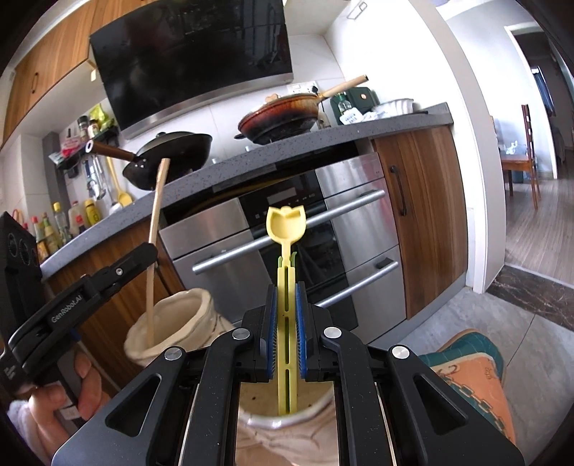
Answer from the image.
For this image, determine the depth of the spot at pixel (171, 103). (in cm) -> Approximately 78.8 centimeters
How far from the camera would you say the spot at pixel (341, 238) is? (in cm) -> Approximately 56.4 centimeters
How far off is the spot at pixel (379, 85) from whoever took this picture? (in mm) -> Approximately 849 millimeters
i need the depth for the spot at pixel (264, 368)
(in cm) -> Approximately 6.6 centimeters
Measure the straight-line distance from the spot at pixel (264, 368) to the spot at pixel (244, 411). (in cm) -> Approximately 5.3 centimeters
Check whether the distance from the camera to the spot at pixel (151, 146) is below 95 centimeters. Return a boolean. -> True
